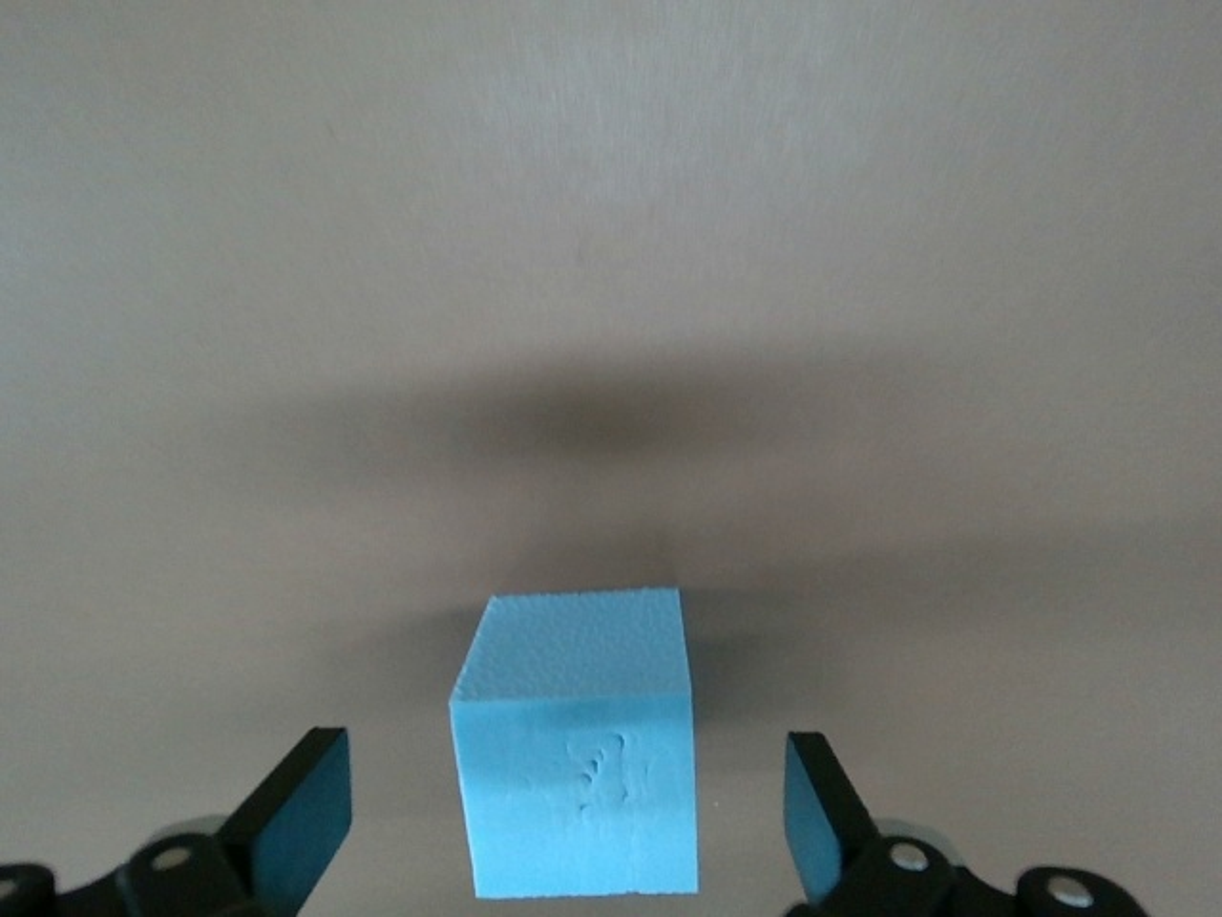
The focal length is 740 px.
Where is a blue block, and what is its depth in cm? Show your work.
Location: (569, 702)
Edge pixels: (456, 751), (691, 739)
Span in the image = √((691 - 456)² + (751 - 739)²) = 235 px
Actual span ≈ 5.1 cm
Distance from the camera = focal length × actual span / span in the image = 740 × 5.1 / 235 = 16.1 cm
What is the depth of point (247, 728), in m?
0.236
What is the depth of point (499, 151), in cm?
18.3
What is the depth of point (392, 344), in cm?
19.8
